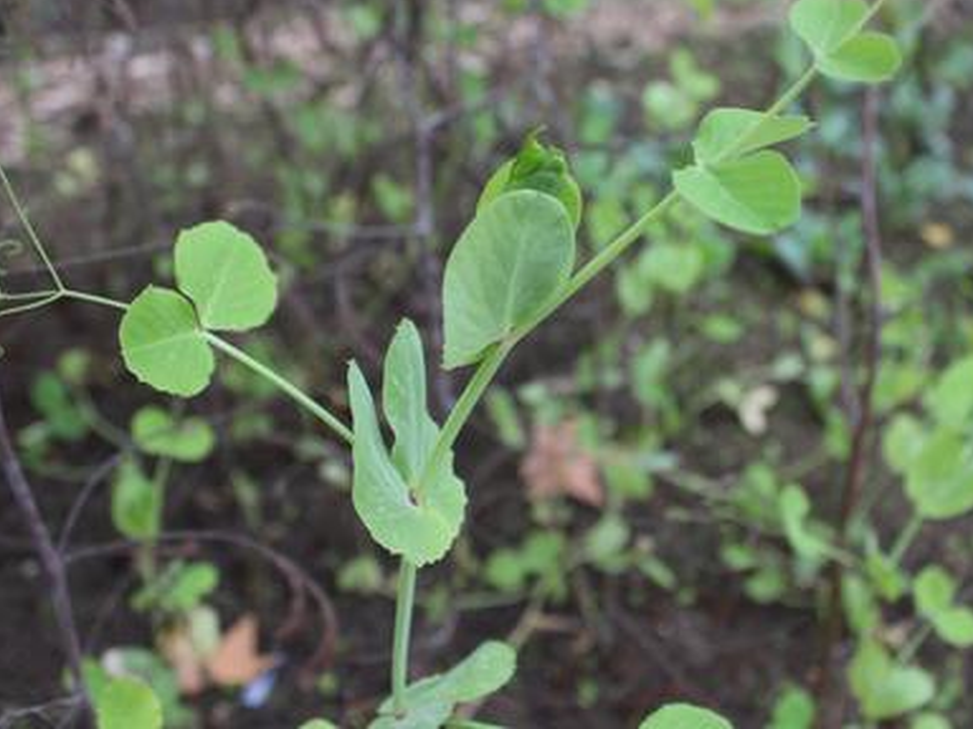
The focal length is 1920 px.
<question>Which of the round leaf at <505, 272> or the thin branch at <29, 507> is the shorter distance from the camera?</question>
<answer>the round leaf</answer>
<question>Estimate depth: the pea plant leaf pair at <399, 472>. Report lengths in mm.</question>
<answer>approx. 446 millimetres</answer>
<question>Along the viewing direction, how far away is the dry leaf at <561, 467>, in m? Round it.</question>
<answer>approx. 0.86 metres</answer>
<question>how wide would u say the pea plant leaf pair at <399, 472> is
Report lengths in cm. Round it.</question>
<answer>approx. 2 centimetres</answer>
